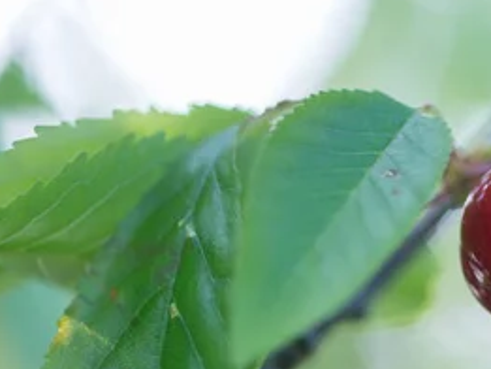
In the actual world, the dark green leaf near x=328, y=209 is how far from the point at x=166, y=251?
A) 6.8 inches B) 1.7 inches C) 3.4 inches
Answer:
B)
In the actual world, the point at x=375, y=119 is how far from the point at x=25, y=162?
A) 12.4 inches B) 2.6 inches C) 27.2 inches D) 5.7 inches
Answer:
B)
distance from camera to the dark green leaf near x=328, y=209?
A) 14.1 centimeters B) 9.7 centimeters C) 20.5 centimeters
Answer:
C)
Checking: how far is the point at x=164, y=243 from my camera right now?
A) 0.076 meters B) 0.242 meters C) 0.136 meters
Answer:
B)
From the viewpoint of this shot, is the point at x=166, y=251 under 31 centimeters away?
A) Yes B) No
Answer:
A)
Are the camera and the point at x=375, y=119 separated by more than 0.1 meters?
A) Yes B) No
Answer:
A)
